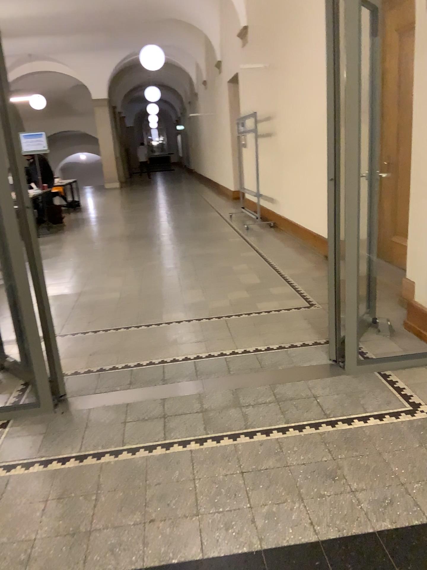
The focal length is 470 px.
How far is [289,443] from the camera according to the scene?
7.07 feet

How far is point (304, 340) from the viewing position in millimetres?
3217

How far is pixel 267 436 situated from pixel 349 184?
132 centimetres

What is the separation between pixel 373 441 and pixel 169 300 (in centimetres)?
248

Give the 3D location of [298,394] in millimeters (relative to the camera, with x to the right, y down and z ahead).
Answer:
(463, 624, 2562)

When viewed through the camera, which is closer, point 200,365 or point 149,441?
point 149,441

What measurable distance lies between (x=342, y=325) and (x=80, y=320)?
2.25 m

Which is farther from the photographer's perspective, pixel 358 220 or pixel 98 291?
pixel 98 291

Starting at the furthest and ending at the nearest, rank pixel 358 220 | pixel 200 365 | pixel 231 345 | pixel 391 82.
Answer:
pixel 391 82, pixel 231 345, pixel 200 365, pixel 358 220

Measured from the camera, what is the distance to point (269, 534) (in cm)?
167

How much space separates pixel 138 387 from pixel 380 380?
1.37 m

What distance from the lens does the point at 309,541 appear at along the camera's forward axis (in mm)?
1626

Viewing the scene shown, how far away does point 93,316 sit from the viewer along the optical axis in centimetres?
404

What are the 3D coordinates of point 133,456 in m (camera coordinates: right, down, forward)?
(-0.36, 0.80, 2.14)

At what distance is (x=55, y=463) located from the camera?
2145 millimetres

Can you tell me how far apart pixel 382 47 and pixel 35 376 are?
13.2ft

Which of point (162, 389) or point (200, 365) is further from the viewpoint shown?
point (200, 365)

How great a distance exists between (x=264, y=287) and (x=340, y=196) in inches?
79.3

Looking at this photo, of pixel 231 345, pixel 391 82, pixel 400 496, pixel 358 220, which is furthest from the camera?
pixel 391 82

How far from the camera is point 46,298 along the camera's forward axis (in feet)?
8.43

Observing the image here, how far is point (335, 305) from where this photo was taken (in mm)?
2658

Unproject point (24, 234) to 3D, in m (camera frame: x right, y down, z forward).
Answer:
(-0.97, -0.23, 2.45)

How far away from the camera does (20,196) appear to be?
7.90 feet
